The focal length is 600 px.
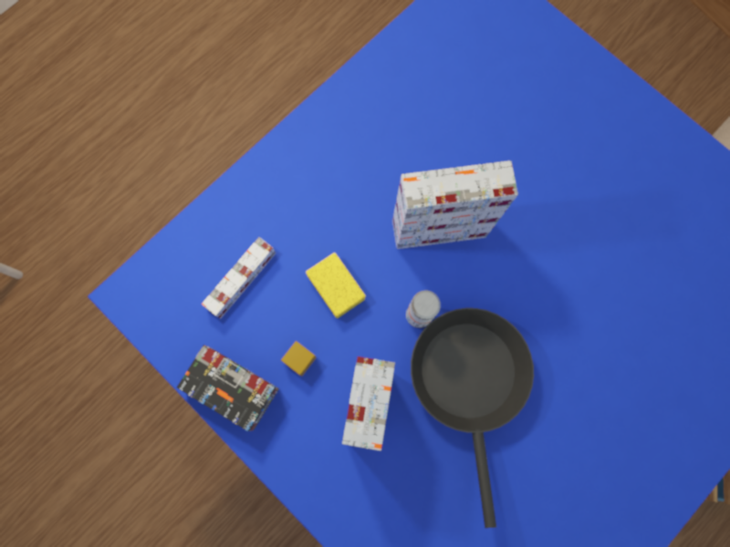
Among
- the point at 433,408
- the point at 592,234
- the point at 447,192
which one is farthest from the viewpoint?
the point at 592,234

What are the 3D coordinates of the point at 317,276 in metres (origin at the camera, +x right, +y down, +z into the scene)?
(-0.096, 0.006, 1.209)

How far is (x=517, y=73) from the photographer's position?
1359mm

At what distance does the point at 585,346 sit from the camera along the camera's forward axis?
1226 millimetres

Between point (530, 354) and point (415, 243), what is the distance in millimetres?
316

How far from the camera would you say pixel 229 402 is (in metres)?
1.122

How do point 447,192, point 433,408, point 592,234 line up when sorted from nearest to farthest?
point 447,192, point 433,408, point 592,234

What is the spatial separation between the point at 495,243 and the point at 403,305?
0.237m

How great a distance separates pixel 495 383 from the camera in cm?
120.3

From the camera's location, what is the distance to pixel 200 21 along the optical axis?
7.630ft

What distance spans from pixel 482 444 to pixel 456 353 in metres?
0.183

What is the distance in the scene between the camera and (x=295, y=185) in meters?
1.292

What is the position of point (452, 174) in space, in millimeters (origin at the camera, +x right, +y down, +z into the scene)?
(148, -168, 1025)

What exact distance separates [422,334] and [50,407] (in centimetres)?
145.1

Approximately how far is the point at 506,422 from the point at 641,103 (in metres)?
0.774

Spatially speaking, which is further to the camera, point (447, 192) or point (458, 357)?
point (458, 357)

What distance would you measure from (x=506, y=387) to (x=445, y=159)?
19.62 inches

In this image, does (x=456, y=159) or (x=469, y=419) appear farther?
(x=456, y=159)

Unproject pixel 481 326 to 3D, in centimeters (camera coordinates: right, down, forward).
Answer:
(23.6, 10.8, 122.7)

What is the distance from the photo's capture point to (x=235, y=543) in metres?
1.917

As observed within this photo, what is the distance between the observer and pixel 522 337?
1.183 meters

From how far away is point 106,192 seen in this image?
2167 millimetres
